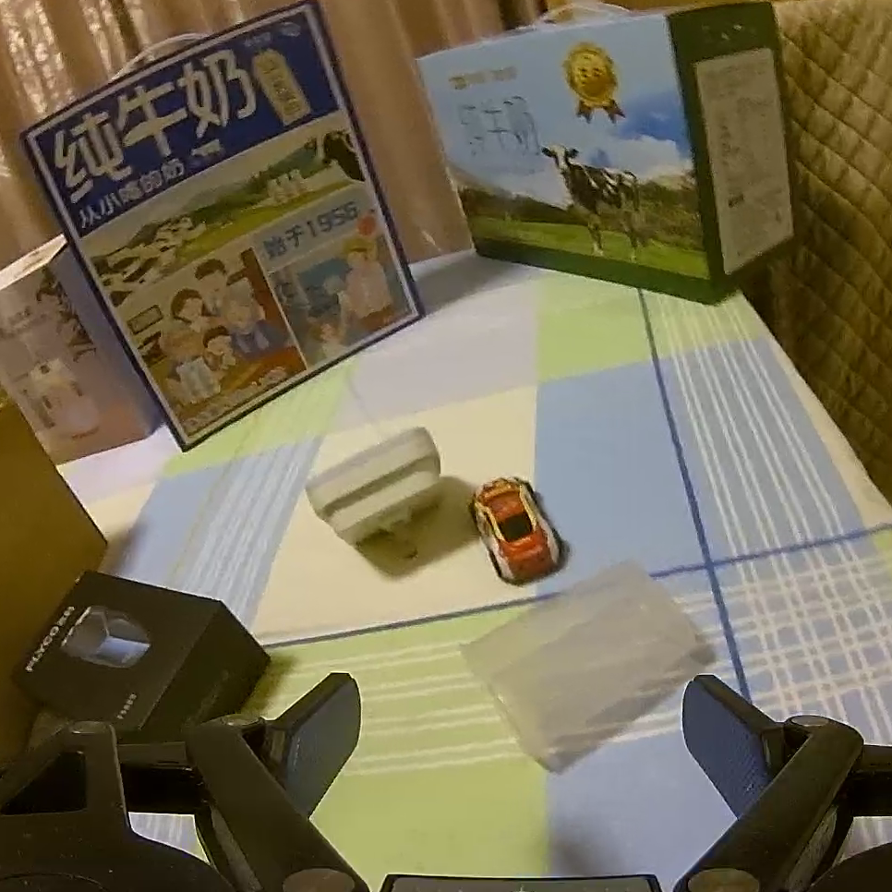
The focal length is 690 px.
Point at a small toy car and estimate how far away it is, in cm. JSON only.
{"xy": [524, 547], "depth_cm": 30.1}
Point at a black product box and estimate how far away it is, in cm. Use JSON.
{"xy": [144, 659], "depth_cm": 26.7}
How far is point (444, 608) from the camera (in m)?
0.309
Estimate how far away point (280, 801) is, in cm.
7.2
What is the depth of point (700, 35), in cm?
33.4
